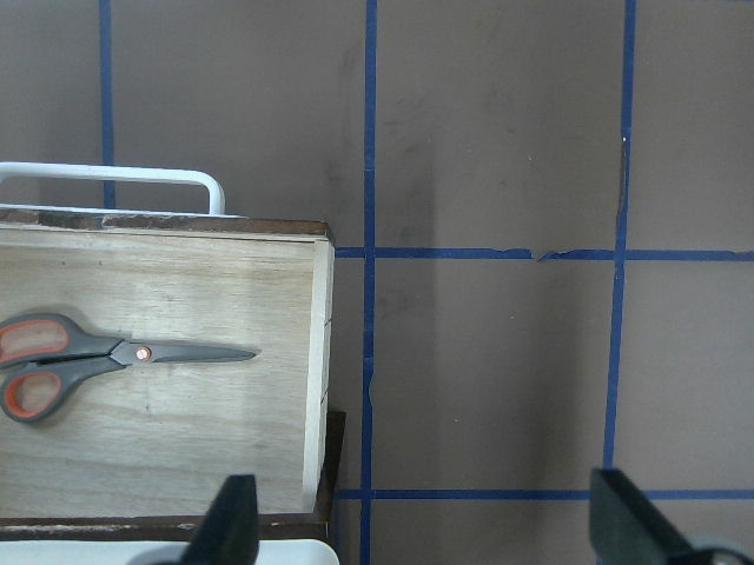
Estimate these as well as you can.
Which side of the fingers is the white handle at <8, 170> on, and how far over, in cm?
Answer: 26.6 cm to the left
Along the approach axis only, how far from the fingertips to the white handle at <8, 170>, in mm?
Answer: 224 mm
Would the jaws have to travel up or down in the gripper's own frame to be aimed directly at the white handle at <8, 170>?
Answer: up
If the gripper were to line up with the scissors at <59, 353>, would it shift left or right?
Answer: left
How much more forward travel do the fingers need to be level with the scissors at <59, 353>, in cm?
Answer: 23.8 cm
